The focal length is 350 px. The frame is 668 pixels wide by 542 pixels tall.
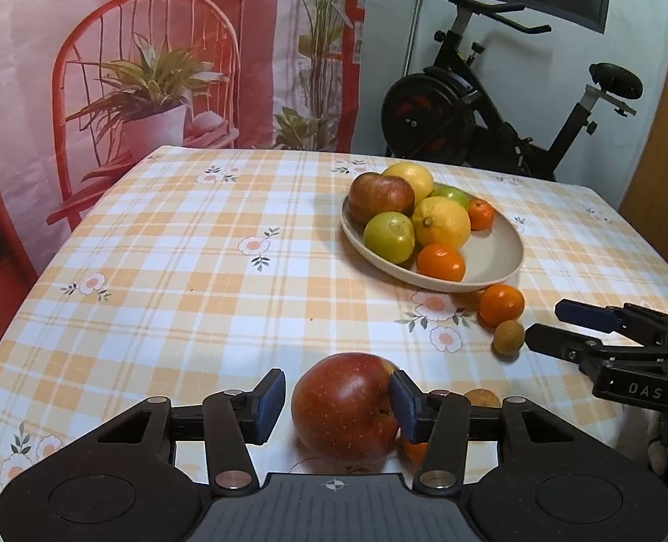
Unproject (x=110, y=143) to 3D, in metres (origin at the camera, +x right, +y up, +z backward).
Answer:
(-0.391, 0.233, -0.490)

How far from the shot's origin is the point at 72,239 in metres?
0.33

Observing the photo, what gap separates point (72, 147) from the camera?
0.43 meters

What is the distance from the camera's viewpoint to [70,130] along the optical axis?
16.16 inches

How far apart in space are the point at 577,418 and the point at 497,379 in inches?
3.11

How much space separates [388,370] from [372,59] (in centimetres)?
165.6

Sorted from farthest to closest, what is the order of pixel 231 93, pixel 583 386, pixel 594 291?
pixel 231 93
pixel 594 291
pixel 583 386

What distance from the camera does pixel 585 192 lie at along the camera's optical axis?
57.0cm

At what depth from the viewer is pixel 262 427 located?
0.10 meters

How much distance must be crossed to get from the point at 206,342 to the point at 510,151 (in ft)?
4.08

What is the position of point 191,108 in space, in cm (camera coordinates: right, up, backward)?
(-28.3, 33.0, -60.2)

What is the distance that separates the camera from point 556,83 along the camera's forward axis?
1.09 m

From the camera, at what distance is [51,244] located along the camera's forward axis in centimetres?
45.7

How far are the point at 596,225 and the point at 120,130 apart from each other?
0.83m

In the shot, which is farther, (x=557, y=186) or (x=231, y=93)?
(x=231, y=93)

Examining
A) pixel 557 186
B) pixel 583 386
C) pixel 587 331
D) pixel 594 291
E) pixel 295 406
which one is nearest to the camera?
pixel 295 406

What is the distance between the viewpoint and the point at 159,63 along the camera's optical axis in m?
0.49

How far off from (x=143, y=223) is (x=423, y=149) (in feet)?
4.44

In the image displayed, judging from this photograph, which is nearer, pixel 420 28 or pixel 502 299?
pixel 502 299

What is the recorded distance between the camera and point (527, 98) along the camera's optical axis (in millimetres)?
1231

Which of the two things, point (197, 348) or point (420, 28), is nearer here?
point (197, 348)

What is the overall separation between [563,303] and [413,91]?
1.38m

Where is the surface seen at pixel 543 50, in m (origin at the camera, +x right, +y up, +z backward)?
(0.888, 0.968, -1.062)
